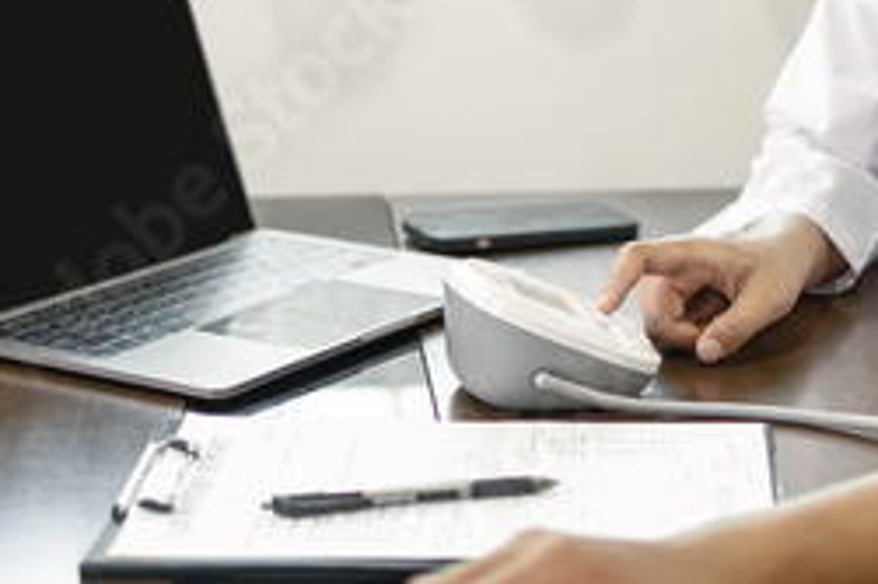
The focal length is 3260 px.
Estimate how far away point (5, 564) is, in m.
1.402
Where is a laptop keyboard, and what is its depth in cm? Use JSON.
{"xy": [180, 295], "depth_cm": 177.9}
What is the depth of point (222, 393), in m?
1.612
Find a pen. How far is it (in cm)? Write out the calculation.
Position in the image: (404, 494)
Opposite edges: (264, 508), (554, 484)
Apparent span = sqrt((554 - 264)^2 + (508 - 484)^2) = 291 px
True span ≈ 12.8 cm
Depth = focal length * true span / apparent span = 3260 * 12.8 / 291 = 143.4 cm
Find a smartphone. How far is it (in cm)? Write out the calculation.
Position in the image: (515, 229)
Opposite edges: (404, 229), (638, 222)
Apparent span = sqrt((638 - 404)^2 + (229 - 222)^2) = 234 px
True span ≈ 14.0 cm
Depth = focal length * true span / apparent span = 3260 * 14.0 / 234 = 195.0 cm
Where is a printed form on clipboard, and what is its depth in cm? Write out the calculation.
Position in the image: (390, 543)
Opposite edges: (103, 536), (767, 466)
Apparent span = sqrt((767 - 103)^2 + (536 - 466)^2) = 668 px
True span ≈ 30.2 cm
Depth = focal length * true span / apparent span = 3260 * 30.2 / 668 = 147.4 cm
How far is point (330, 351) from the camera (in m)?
1.680
